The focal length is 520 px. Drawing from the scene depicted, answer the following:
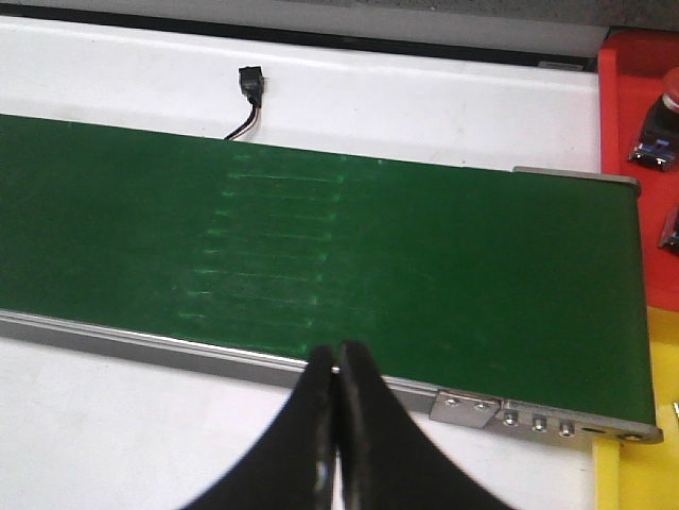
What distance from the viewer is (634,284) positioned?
0.30 metres

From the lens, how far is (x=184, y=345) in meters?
0.31

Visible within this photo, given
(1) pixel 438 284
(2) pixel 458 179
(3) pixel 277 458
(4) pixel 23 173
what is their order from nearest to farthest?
(3) pixel 277 458
(1) pixel 438 284
(2) pixel 458 179
(4) pixel 23 173

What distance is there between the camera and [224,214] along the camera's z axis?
344 mm

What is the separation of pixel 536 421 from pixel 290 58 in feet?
1.27

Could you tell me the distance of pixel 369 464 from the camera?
70mm

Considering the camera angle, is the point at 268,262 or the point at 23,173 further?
the point at 23,173

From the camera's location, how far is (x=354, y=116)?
468mm

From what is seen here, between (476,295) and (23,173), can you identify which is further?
(23,173)

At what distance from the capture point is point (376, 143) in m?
0.45

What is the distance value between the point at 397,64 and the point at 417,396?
32.3cm

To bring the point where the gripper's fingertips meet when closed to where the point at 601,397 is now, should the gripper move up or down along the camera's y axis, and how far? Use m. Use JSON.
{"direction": "down", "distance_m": 0.048}

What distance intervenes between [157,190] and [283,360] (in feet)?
0.49

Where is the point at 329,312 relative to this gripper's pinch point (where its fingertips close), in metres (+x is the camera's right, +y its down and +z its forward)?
(-0.007, 0.009, 0.190)

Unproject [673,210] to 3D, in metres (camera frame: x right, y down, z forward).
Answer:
(0.247, -0.023, 0.387)

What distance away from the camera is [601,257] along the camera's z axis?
310mm

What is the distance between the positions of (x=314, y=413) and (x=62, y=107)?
51.3cm

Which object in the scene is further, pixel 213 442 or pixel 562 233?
pixel 213 442

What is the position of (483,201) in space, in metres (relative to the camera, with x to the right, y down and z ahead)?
(0.094, -0.026, 0.335)

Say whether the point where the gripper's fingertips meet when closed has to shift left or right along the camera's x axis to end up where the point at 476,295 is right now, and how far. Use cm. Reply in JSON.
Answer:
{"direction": "right", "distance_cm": 7.9}

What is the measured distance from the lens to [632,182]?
0.33 meters

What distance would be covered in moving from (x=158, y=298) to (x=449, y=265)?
177 millimetres

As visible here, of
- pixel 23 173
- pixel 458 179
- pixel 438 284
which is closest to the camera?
pixel 438 284

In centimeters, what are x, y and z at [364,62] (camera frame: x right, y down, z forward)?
(2.7, -17.2, 49.9)

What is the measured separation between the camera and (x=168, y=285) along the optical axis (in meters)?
0.32

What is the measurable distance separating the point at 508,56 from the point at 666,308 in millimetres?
266

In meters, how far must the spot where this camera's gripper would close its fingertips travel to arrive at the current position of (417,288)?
0.20
